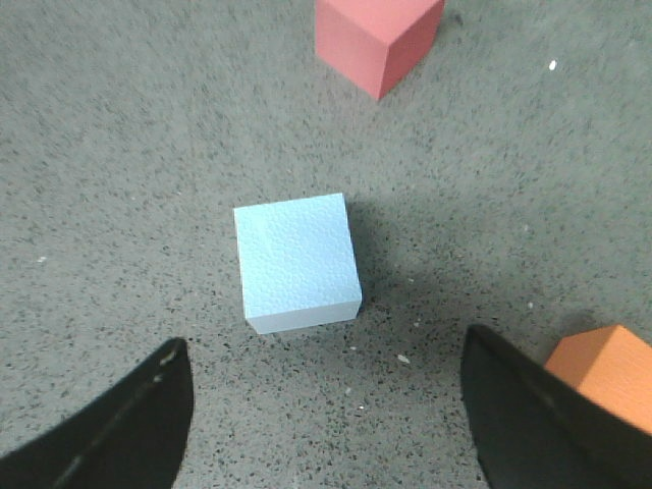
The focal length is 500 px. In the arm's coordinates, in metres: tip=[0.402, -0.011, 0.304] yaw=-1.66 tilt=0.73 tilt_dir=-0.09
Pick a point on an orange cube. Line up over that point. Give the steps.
Orange cube: pixel (601, 376)
Spot straight below the gripper: (338, 407)
Offset right in the image ≈ 0.125 m
Offset up in the image ≈ 0.008 m
Image right, in the arm's axes = (cos(yaw), sin(yaw)) = (cos(-1.66), sin(-1.66)) = (-0.089, -0.996)
Image up, in the arm's axes = (-sin(yaw), cos(yaw)) = (0.996, -0.089)
Move = offset right * image right + offset up * image up = 0.125 * (-0.089, -0.996) + 0.008 * (0.996, -0.089) = (-0.003, -0.125) m
Goal = tip + move = (0.402, -0.011) + (-0.003, -0.125) = (0.399, -0.136) m
Distance to move = sqrt((-0.003)^2 + (-0.125)^2) = 0.125 m
Already lined up (within 0.02 m)? 0.125 >= 0.02, so no
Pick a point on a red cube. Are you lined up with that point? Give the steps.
Red cube: pixel (376, 39)
Spot straight below the gripper: (338, 407)
Offset right in the image ≈ 0.030 m
Offset up in the image ≈ 0.211 m
Image right, in the arm's axes = (cos(yaw), sin(yaw)) = (cos(-1.66), sin(-1.66)) = (-0.089, -0.996)
Image up, in the arm's axes = (-sin(yaw), cos(yaw)) = (0.996, -0.089)
Move = offset right * image right + offset up * image up = 0.030 * (-0.089, -0.996) + 0.211 * (0.996, -0.089) = (0.207, -0.049) m
Goal = tip + move = (0.402, -0.011) + (0.207, -0.049) = (0.609, -0.060) m
Distance to move = sqrt(0.207^2 + (-0.049)^2) = 0.213 m
Lined up (within 0.02 m)? 0.213 >= 0.02, so no
